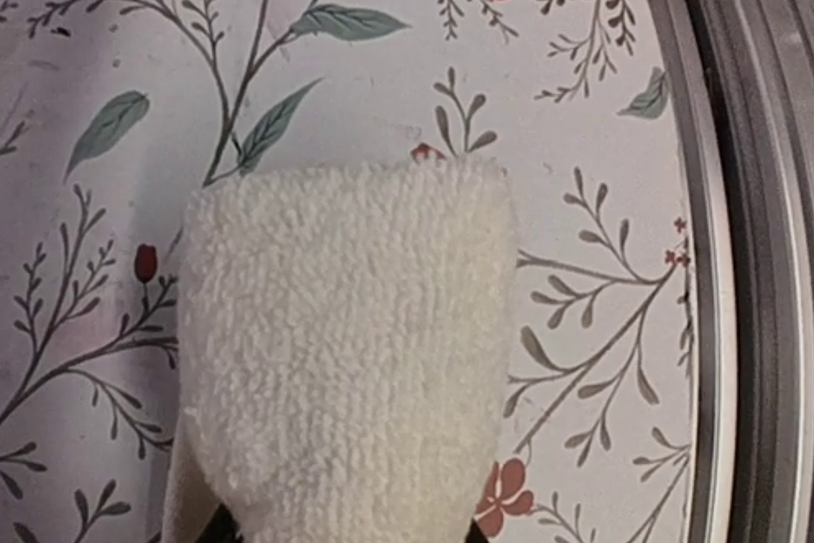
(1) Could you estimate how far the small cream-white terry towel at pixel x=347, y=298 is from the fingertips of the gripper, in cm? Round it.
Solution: 5 cm
